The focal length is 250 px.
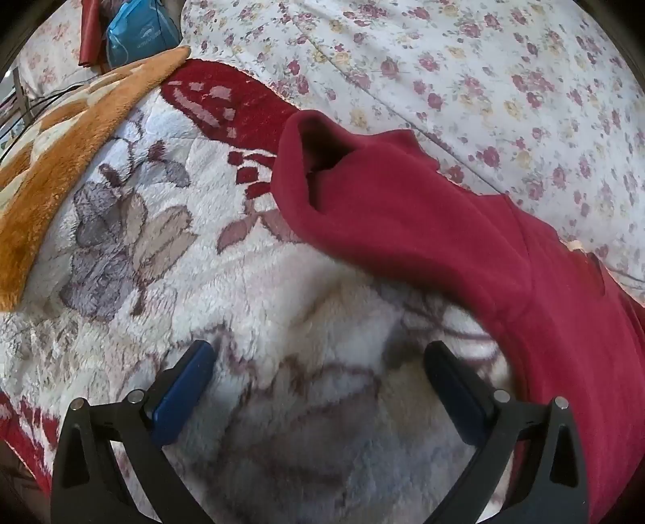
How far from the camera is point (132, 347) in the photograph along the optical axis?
0.340 feet

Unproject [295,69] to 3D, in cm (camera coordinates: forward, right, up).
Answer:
(26.0, -3.3, 28.0)

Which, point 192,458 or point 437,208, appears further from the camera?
point 437,208

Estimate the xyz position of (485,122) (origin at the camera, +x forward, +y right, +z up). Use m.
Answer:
(0.210, 0.203, 0.180)

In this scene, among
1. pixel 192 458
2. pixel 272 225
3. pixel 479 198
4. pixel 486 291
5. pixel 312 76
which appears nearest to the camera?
pixel 192 458

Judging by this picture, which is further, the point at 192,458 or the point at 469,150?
the point at 469,150

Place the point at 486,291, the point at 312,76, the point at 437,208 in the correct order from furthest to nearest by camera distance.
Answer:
1. the point at 312,76
2. the point at 437,208
3. the point at 486,291

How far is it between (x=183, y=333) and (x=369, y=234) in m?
0.114

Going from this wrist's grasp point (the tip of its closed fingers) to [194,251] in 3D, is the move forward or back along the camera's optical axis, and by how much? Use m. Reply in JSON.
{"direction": "forward", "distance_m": 0.023}

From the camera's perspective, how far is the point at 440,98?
0.220 metres

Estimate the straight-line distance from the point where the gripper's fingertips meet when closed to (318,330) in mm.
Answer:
23

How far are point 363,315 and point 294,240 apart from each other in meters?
0.072

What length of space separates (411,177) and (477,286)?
0.082 metres

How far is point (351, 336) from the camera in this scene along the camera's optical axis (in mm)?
105

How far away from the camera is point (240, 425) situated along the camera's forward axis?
8.1 centimetres

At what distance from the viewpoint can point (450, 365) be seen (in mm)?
81

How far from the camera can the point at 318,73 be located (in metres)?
0.254

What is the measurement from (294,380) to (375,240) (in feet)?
0.269

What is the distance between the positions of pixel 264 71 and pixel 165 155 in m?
0.226

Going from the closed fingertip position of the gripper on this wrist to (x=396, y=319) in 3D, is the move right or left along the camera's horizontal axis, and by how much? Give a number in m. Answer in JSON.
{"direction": "right", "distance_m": 0.038}

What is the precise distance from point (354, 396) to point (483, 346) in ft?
0.254

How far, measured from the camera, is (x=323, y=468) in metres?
0.068

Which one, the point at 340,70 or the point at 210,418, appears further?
the point at 340,70

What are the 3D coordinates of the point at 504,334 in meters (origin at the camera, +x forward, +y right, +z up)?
(0.102, 0.100, -0.035)

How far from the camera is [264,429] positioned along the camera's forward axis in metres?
0.079

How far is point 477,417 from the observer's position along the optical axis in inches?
2.18

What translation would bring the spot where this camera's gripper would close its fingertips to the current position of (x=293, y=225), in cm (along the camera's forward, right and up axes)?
(0.6, -1.4, 6.0)
